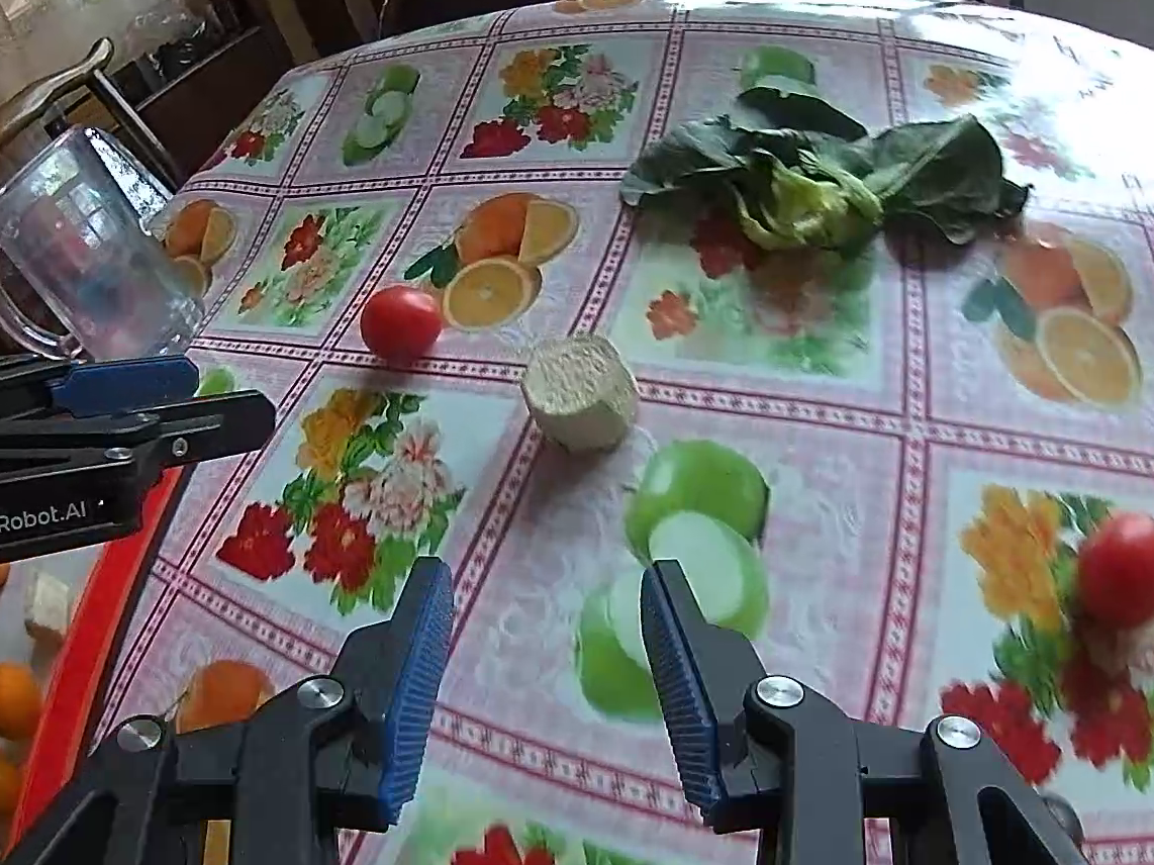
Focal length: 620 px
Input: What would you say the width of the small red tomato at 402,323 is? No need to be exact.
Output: ~3 cm.
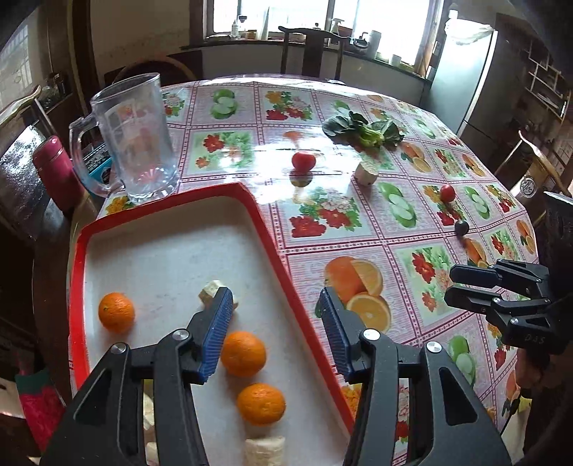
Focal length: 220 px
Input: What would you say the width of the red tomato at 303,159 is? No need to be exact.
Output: ~3 cm.
